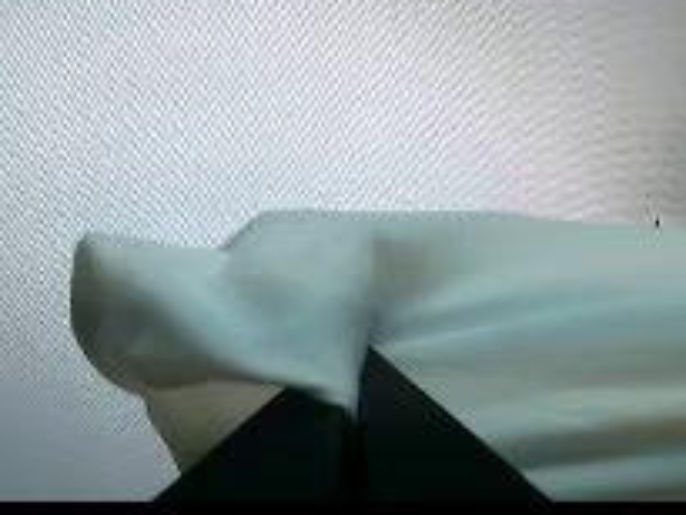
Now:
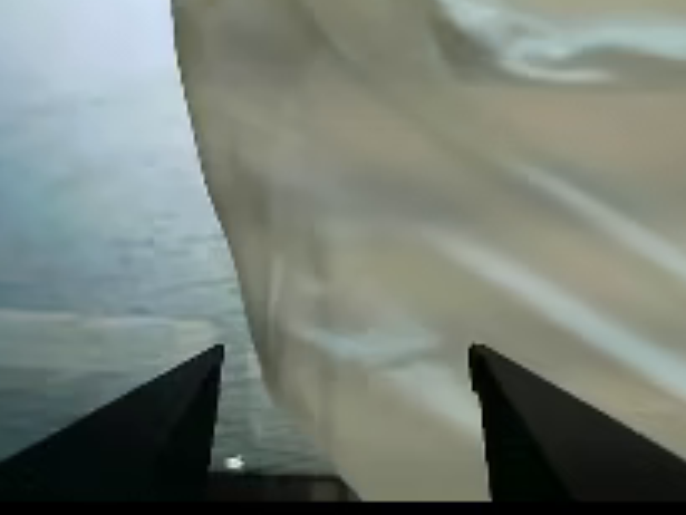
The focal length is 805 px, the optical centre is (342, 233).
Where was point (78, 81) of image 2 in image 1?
out of view
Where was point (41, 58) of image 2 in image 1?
out of view
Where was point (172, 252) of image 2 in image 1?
out of view
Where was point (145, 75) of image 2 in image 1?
out of view
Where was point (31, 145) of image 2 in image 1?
out of view
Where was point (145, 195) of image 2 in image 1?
out of view
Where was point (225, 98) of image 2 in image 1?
out of view
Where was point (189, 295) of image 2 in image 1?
out of view
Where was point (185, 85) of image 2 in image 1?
out of view
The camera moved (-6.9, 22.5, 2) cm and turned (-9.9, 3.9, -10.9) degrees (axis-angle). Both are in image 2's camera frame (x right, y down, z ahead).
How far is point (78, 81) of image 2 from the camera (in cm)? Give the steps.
Match in image 1: out of view, so can't triangulate
Estimated depth ~ 28.8 cm
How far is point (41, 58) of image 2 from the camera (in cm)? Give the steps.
Match in image 1: out of view, so can't triangulate
Estimated depth ~ 28.5 cm
